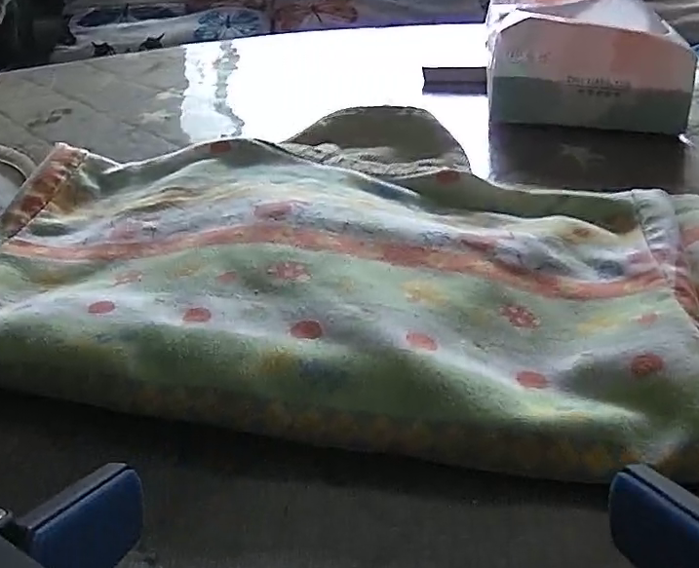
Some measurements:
Input: I want the one farther from the camera, the spot at pixel (228, 55) or the spot at pixel (513, 542).
Output: The spot at pixel (228, 55) sits farther back.
Input: How far is the spot at pixel (659, 107) from where the picture was taken? Measure in mm. Roughly is fine.
Output: Approximately 379 mm.
Input: Give the depth of the spot at pixel (601, 264) relative to the camera. Measure in mm. Roughly is fine.
Output: Looks like 254 mm.
Input: How far does the spot at pixel (264, 165) lie from the point of view of this shot? Measure in mm. Roughly is fine.
Output: Maybe 325 mm.
Input: If I'm looking through this camera, how far away is the spot at pixel (222, 51)? Measure in mm. Roughly is fine.
Output: It's 586 mm away.
